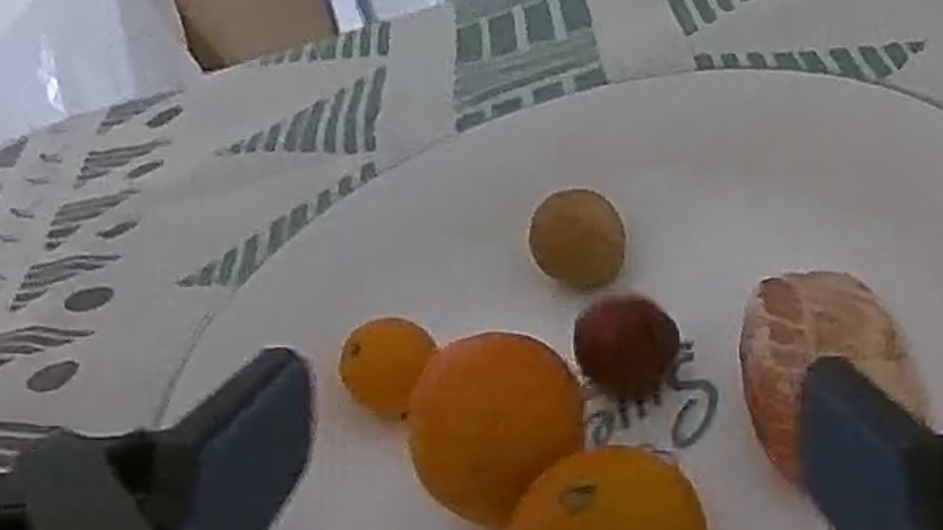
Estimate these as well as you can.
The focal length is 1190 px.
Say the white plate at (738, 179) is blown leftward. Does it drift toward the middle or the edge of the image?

the middle

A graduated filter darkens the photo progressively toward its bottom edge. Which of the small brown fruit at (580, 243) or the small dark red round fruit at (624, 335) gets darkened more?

the small dark red round fruit

